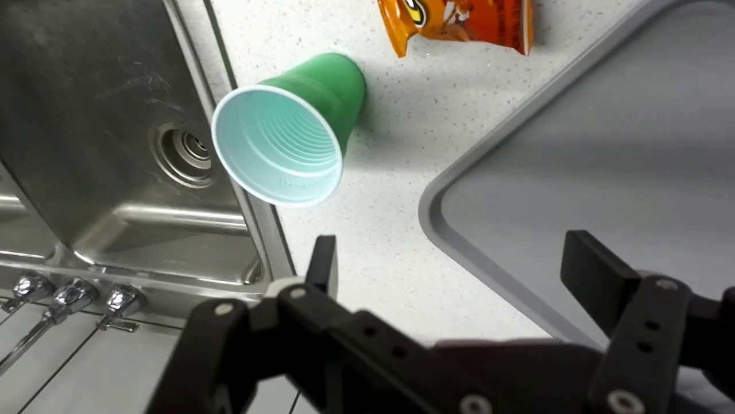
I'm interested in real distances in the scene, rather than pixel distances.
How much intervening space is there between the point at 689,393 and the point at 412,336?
0.304m

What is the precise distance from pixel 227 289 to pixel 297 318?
52.8cm

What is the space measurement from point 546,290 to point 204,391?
40.3 cm

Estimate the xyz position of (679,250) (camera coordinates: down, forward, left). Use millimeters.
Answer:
(36, 356, -262)

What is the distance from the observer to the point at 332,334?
9.2cm

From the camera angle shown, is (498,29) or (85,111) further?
(85,111)

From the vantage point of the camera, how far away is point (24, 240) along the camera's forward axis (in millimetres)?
748

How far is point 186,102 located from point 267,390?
0.408 m

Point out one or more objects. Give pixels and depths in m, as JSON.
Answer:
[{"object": "tray", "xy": [585, 173], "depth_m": 0.341}]

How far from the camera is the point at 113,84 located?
0.532 m

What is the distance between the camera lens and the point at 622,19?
277 millimetres

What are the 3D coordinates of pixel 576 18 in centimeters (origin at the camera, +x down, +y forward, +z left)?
(-12.7, 28.4, -13.9)

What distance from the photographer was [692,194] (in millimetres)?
326

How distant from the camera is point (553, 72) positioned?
0.308 m

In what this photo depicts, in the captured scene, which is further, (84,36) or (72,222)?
(72,222)

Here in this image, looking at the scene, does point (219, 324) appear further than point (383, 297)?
No

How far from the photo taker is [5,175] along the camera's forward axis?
0.602 meters

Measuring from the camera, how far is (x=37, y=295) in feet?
2.449
